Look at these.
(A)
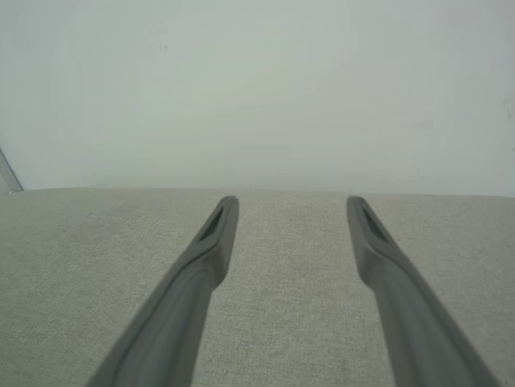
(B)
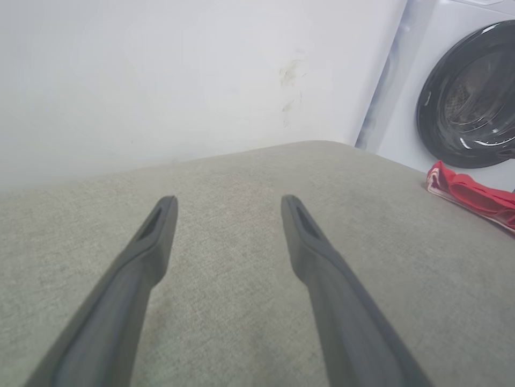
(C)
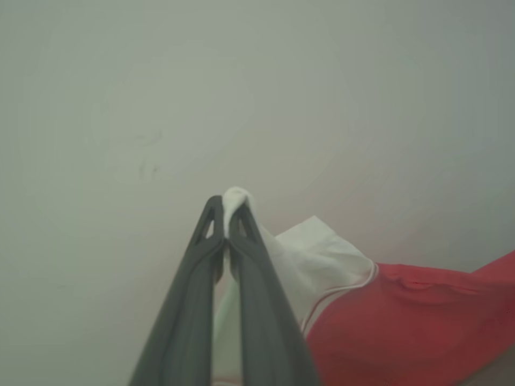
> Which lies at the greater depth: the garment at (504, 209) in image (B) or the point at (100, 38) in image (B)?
point at (100, 38) in image (B)
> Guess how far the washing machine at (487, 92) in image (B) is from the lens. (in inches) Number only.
34.7
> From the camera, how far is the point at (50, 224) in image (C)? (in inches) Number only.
8.9
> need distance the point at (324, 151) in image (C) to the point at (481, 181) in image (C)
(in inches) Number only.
9.4
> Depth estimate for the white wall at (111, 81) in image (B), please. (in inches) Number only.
16.1
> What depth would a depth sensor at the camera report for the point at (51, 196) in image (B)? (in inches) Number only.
9.1
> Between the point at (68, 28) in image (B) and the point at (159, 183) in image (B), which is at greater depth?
point at (68, 28) in image (B)
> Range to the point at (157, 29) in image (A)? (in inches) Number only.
23.2
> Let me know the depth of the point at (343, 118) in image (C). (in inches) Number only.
10.9
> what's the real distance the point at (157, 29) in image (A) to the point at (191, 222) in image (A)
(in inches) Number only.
17.6
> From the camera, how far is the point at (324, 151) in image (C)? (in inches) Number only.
11.1
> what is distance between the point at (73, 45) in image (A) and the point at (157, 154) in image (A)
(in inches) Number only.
12.0
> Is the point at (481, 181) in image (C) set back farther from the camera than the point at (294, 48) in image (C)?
yes
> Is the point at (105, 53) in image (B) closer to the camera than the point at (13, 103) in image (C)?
no
